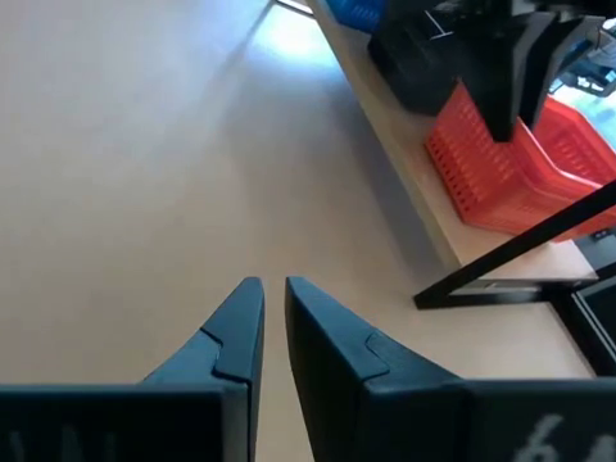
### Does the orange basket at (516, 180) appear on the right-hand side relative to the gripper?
Yes.

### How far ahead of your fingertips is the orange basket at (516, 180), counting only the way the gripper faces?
16.0cm.

